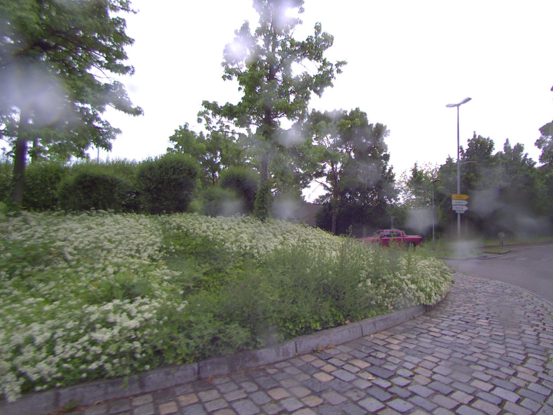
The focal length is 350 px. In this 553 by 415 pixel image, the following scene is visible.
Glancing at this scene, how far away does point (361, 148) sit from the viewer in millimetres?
27268

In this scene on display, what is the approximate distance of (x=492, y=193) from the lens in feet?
115

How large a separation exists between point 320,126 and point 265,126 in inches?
65.4

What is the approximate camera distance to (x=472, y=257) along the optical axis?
20672mm

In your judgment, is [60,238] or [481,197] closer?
[60,238]

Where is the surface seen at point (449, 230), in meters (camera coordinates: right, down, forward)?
(22.70, 2.95, 44.26)

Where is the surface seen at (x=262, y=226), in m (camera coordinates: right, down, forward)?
(-0.31, 0.42, 8.15)

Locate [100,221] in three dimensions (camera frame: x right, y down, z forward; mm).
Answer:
(-3278, 248, 6817)

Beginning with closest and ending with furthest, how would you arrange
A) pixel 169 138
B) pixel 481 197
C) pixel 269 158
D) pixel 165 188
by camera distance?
pixel 165 188 < pixel 269 158 < pixel 169 138 < pixel 481 197

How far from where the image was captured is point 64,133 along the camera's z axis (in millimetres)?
6174

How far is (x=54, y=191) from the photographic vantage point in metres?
9.28

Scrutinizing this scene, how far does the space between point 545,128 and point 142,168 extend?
21028 mm

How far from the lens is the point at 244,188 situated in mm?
12001

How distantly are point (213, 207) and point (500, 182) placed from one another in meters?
34.9

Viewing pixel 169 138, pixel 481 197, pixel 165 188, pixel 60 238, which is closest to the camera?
pixel 60 238

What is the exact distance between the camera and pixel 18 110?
6.77m

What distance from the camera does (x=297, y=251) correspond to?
4822mm

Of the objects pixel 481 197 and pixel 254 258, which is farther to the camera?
pixel 481 197

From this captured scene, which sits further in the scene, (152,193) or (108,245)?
(152,193)

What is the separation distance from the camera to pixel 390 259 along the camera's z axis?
5268 millimetres

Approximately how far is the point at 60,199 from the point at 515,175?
1667 inches

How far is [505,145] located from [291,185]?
2707cm

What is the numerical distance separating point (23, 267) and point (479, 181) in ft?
119
